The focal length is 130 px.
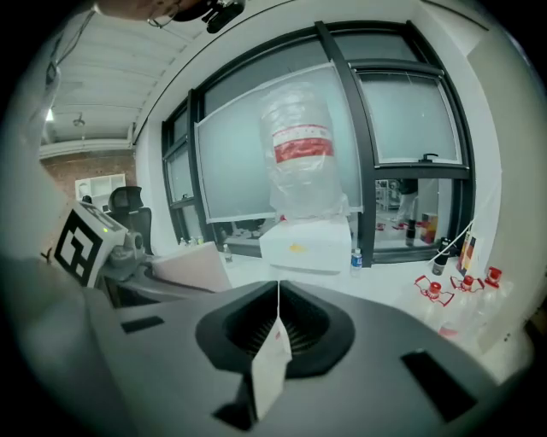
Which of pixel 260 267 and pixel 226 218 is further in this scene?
pixel 226 218

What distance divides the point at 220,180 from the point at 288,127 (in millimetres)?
1107

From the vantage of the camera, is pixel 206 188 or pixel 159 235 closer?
pixel 206 188

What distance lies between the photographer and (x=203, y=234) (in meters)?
1.449

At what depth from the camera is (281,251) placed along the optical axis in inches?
15.89

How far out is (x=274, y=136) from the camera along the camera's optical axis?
362 mm

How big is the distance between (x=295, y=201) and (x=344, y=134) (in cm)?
74.0

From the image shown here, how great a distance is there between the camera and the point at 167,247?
5.523 ft

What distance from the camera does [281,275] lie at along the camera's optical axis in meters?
0.452

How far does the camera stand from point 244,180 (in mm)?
1137

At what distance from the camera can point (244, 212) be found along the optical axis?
48.73 inches

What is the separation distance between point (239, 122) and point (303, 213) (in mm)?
1138

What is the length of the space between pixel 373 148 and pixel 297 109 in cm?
63.4

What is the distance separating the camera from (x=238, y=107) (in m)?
0.975

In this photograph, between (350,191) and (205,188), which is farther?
(205,188)

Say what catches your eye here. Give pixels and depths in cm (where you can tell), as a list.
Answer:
- dispenser (307, 242): 35.8 cm
- small white tea bag (271, 363)

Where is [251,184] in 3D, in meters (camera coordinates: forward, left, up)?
(1.119, 0.221, 0.299)

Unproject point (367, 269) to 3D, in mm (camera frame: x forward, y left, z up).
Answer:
(772, -640, -362)
